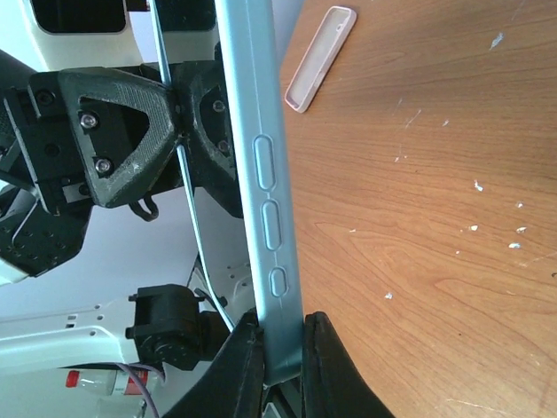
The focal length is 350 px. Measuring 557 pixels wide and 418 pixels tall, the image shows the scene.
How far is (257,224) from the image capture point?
7.6cm

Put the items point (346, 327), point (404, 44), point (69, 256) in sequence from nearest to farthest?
point (69, 256) < point (346, 327) < point (404, 44)

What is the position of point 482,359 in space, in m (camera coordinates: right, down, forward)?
(0.132, 0.097, 0.221)

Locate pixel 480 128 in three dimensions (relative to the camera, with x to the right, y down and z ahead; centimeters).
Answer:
(15.5, -6.2, 26.4)

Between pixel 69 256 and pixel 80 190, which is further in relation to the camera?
pixel 69 256

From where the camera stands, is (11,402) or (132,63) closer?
(132,63)

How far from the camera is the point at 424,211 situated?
0.947 ft

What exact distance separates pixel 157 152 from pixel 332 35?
0.44 m

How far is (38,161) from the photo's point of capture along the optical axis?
0.548 feet

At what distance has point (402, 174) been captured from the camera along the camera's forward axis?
32.0 centimetres

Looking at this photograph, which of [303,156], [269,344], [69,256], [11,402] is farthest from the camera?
[11,402]

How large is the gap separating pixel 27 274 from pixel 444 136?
36.6cm

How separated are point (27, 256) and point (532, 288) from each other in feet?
1.17

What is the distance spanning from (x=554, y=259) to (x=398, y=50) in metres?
0.26

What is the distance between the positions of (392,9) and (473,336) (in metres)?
0.36

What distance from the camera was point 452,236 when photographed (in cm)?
26.1

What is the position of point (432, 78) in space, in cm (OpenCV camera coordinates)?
(14.3, -12.1, 31.8)

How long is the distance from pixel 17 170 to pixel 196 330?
0.830 feet

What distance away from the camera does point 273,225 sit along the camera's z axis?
0.08 meters

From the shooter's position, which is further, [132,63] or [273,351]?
[132,63]

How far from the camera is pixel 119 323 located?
0.38 meters

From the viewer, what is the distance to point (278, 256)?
0.08m

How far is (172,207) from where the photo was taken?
70.3cm
